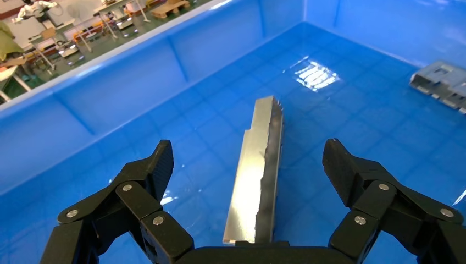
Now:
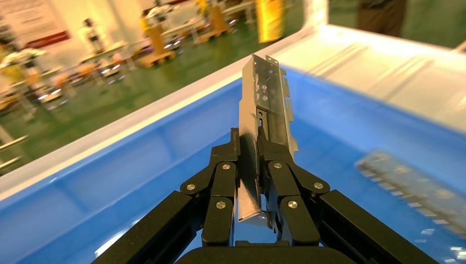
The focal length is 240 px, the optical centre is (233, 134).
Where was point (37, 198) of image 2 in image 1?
[34, 112]
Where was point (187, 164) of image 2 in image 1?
[200, 86]
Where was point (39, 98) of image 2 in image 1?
[57, 54]
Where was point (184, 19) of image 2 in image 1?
out of view
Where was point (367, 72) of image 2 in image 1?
out of view
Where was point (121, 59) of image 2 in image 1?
[133, 10]
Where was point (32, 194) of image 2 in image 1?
[28, 107]
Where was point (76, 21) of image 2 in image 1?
out of view
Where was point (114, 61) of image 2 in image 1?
[126, 13]
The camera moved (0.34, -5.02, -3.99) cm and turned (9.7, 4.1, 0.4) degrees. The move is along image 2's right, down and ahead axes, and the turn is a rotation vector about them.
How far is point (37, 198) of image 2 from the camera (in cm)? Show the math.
Same point in image 1: (34, 112)
Lens distortion: small
Corrected for the turn = (34, 112) rotated by (-9.7, -4.1, -0.4) degrees = (3, 154)
Disparity in y = 154 - 198 = -44 px
Pixels from centre = 154 - 134 = 20 px
Depth = (focal length × move down - pixels from centre × move ahead) / disparity = (240 × (-5.02) - 20 × (-3.99)) / (-44) = (-1204.8 - (-79.8)) / (-44) = -1125 / (-44) = 25.6 cm
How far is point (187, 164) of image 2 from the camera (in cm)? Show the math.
Same point in image 1: (200, 86)
Lens distortion: small
Corrected for the turn = (200, 86) rotated by (-9.7, -4.1, -0.4) degrees = (183, 127)
Disparity in y = 127 - 164 = -37 px
Pixels from centre = 127 - 134 = -7 px
Depth = (focal length × move down - pixels from centre × move ahead) / disparity = (240 × (-5.02) - (-7) × (-3.99)) / (-37) = (-1204.8 - 27.93) / (-37) = -1232.73 / (-37) = 33.3 cm
